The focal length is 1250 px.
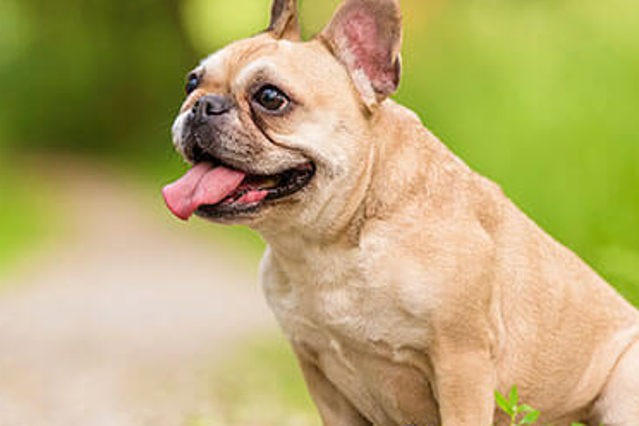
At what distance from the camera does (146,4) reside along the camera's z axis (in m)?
26.0

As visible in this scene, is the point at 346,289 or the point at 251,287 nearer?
the point at 346,289

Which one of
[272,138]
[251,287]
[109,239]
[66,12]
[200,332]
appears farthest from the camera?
[66,12]

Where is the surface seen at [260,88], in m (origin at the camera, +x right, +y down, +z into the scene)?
(-0.15, -0.31, 3.10)

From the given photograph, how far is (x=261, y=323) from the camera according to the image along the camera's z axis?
947 cm

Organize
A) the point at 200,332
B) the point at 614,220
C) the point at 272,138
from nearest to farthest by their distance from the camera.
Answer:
the point at 272,138, the point at 614,220, the point at 200,332

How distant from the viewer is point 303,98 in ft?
10.1

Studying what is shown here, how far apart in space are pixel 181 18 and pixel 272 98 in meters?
18.4

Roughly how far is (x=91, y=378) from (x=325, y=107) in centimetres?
471

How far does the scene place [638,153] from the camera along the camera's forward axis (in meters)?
5.85

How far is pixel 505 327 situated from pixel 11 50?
1048 inches

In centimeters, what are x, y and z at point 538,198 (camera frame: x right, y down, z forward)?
(110, -7, 633)

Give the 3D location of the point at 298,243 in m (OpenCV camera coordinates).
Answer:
(-0.05, 0.08, 3.14)

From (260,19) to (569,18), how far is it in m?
19.8

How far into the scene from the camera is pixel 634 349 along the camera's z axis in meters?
3.50

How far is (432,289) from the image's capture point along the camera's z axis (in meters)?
3.03

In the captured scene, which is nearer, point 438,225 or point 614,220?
point 438,225

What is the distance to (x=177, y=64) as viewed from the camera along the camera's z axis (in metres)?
25.6

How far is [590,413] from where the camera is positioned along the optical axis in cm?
354

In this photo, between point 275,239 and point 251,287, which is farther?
point 251,287

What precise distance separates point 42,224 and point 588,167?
37.1 feet

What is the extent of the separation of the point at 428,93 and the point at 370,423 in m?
6.89

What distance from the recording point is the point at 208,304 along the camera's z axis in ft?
35.1
